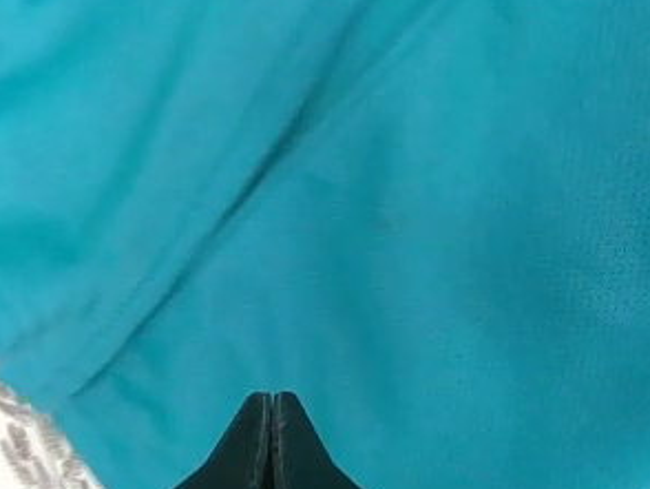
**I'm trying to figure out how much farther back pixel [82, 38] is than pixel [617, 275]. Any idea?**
About 3.3 cm

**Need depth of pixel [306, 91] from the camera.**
About 20.1 cm

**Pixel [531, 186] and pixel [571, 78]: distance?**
About 2.4 cm

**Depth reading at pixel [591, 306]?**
About 19.0 cm

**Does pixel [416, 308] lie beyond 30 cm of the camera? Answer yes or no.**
No

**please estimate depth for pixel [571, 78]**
About 17.9 cm

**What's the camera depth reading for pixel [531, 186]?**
About 18.8 cm

